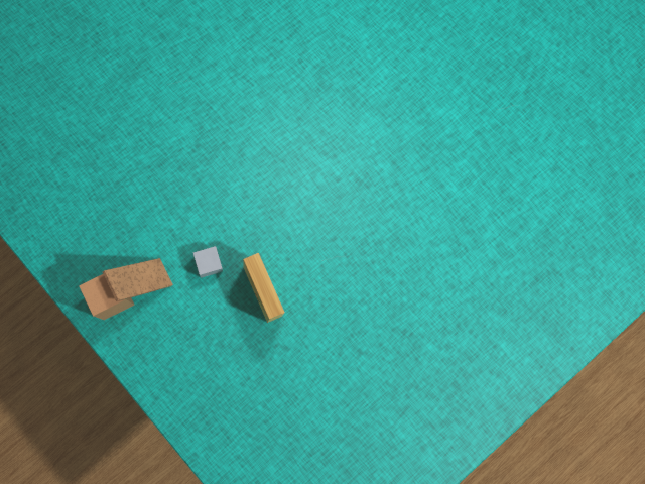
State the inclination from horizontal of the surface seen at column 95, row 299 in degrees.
roughly 0°
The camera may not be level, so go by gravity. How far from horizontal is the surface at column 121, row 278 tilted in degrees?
roughly 55°
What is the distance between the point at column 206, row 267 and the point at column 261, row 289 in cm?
roughly 10 centimeters
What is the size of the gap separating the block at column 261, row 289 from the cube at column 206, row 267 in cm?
roughly 3 centimeters
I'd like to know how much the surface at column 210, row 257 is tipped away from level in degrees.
roughly 0°
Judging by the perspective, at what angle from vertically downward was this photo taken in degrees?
roughly 11°
